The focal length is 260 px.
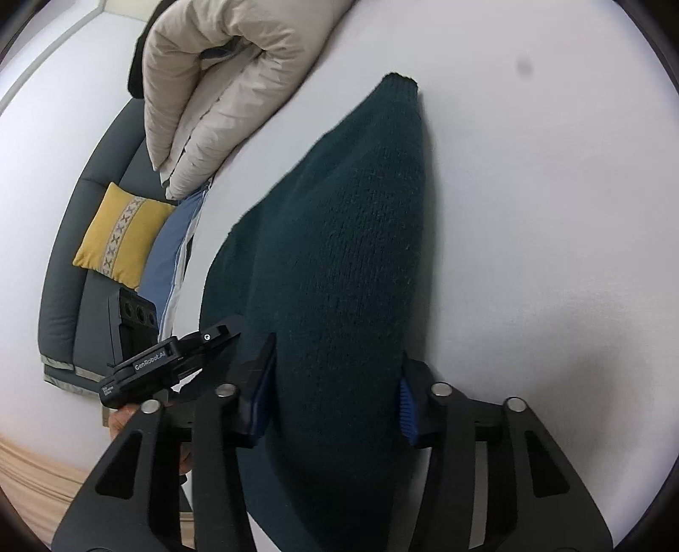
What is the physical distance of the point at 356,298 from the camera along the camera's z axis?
99 mm

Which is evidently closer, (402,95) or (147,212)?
(402,95)

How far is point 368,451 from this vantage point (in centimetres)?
8.9

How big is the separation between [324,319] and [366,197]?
5.5 cm

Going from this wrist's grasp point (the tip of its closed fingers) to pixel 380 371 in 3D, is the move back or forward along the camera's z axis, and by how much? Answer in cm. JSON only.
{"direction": "back", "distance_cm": 3.9}

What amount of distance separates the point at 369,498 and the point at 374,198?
0.132 m

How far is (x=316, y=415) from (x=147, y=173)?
4.547 feet

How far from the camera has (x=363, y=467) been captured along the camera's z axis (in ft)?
0.287

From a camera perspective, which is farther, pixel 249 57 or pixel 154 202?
pixel 154 202

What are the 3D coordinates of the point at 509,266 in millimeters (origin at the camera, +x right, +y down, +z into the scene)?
(75, -4, 95)

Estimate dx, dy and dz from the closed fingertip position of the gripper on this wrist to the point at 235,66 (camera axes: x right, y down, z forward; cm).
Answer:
(-18.6, -43.6, 23.3)

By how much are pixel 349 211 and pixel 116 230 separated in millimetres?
1136

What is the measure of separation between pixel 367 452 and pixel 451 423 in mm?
45

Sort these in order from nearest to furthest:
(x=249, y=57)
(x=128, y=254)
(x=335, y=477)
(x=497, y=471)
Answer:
(x=497, y=471) < (x=335, y=477) < (x=249, y=57) < (x=128, y=254)

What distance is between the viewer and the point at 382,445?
0.090 metres

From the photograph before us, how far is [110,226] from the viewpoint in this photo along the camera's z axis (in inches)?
31.22

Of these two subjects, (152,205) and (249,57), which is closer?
(249,57)

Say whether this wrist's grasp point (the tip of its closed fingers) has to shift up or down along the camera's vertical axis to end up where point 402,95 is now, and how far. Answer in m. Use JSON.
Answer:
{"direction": "up", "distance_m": 0.159}

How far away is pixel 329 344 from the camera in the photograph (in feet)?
0.308

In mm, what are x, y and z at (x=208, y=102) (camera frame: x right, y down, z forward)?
(-271, -380, 443)

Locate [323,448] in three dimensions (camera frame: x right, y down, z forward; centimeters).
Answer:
(-0.3, 6.7, 8.7)

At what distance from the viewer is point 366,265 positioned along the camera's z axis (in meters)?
0.102

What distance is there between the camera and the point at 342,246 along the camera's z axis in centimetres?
10.5

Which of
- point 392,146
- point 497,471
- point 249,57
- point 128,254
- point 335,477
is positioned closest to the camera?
point 497,471

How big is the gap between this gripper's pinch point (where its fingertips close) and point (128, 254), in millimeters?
1073

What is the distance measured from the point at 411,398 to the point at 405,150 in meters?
0.116

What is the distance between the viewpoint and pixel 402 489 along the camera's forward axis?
94 millimetres
